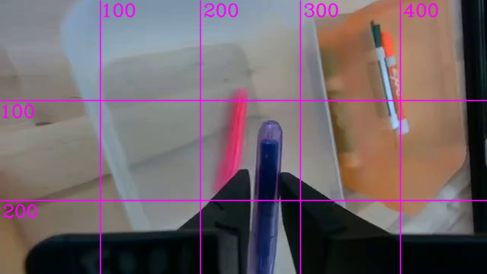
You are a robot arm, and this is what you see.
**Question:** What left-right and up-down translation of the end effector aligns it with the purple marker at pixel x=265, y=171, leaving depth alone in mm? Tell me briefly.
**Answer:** The offset is 2 mm to the left and 9 mm up.

